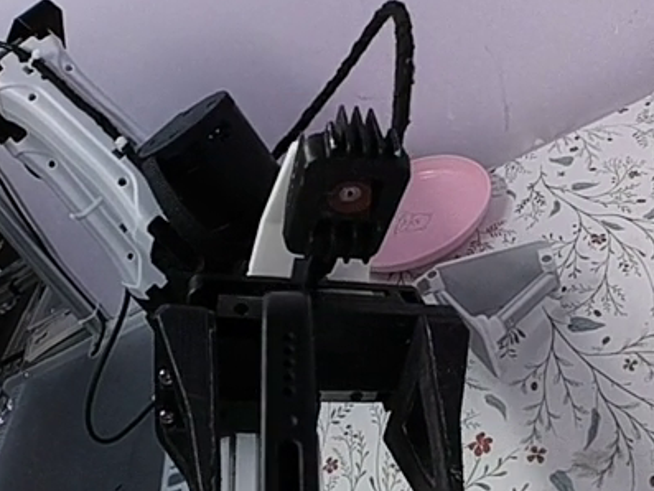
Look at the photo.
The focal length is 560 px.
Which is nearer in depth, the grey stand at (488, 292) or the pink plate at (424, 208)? Closer: the grey stand
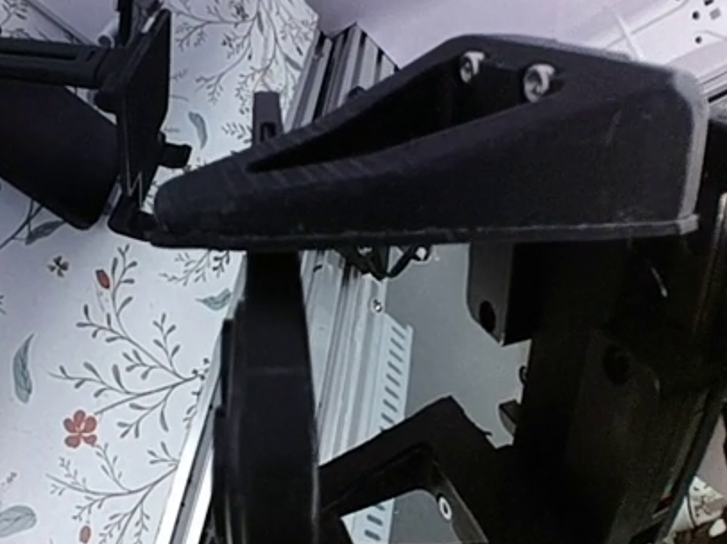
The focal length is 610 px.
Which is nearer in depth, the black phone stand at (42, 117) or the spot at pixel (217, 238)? Closer: the spot at pixel (217, 238)
